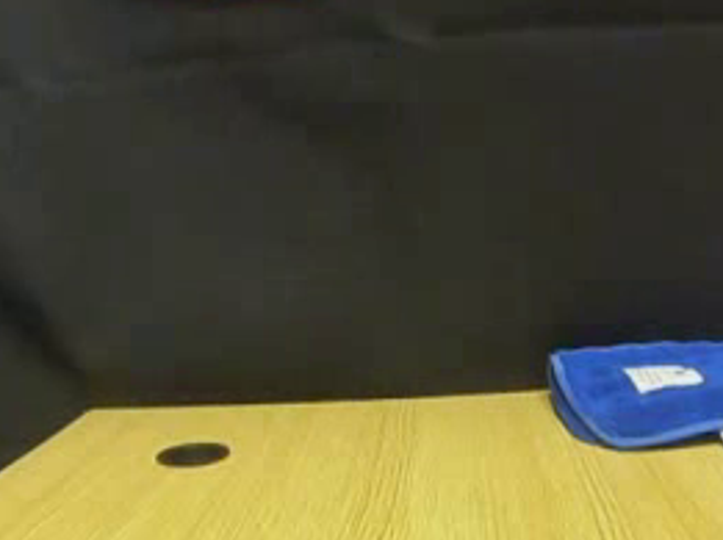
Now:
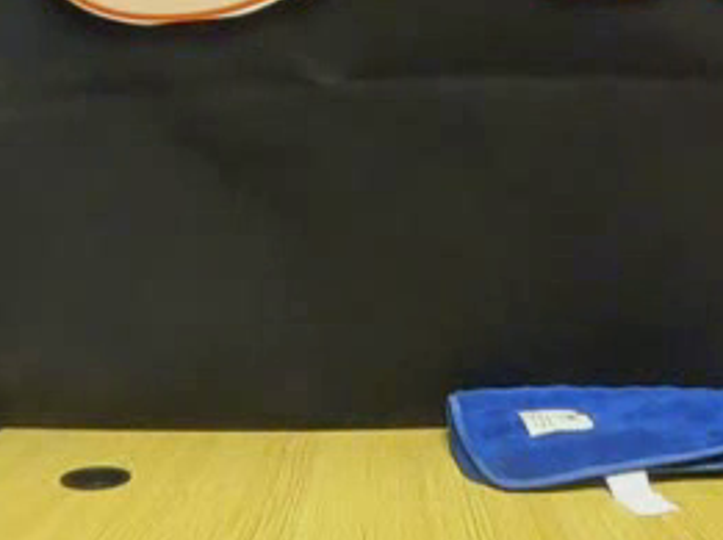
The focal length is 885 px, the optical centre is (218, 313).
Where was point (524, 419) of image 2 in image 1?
[631, 376]
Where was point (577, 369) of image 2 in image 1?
[680, 324]
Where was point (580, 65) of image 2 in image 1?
[667, 13]
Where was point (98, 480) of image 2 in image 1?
[196, 457]
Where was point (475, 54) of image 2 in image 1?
[560, 6]
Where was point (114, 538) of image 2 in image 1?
[220, 516]
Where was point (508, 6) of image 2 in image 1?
out of view
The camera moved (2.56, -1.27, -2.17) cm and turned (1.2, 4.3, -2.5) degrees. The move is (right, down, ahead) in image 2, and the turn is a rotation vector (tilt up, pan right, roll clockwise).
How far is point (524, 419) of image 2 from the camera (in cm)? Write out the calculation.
In image 1: (631, 376)
Lens distortion: too large to triangulate
Estimated depth ≈ 71.6 cm
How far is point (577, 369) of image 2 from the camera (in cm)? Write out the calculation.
In image 1: (680, 324)
Lens distortion: too large to triangulate
Estimated depth ≈ 73.9 cm
